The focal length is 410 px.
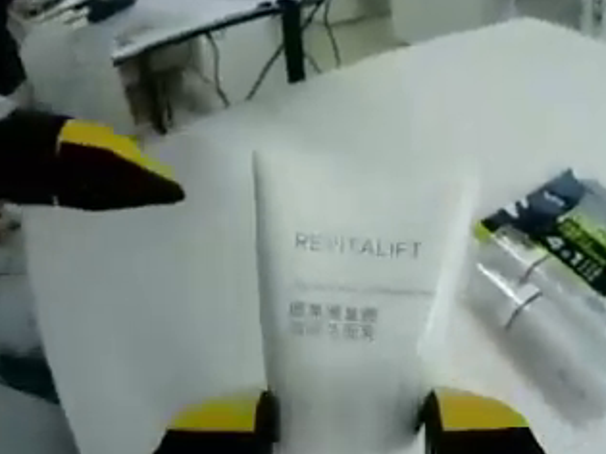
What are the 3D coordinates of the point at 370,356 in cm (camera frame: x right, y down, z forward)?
(1.7, 3.4, 10.2)

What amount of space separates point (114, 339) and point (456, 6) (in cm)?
265.9

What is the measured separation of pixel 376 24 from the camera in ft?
10.688

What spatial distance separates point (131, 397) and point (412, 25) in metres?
2.955

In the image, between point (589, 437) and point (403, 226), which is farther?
point (589, 437)

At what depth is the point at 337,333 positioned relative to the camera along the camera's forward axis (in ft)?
0.334

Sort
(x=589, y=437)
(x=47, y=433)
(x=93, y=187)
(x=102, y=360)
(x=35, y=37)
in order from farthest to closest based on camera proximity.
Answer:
(x=35, y=37) > (x=102, y=360) > (x=47, y=433) > (x=589, y=437) > (x=93, y=187)

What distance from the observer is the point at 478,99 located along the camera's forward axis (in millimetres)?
484

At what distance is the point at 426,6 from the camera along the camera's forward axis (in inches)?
94.13

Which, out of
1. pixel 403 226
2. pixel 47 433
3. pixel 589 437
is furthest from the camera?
pixel 47 433

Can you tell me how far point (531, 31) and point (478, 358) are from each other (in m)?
0.878

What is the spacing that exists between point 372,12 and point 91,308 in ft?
11.742

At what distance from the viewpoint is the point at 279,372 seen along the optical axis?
105 millimetres

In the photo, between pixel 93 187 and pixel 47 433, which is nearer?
pixel 93 187

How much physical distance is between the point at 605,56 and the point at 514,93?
416 millimetres

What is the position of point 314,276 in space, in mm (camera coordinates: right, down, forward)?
(3, 12, 102)

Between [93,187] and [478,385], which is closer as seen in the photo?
[93,187]

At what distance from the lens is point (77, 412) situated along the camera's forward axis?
0.218 m

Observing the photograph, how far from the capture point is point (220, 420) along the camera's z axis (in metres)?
0.092

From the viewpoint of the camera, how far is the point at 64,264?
0.328 metres

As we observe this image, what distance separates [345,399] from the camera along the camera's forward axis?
0.337ft

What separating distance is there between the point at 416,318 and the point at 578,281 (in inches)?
7.36

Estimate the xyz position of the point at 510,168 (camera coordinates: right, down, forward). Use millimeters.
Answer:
(202, -57, 360)
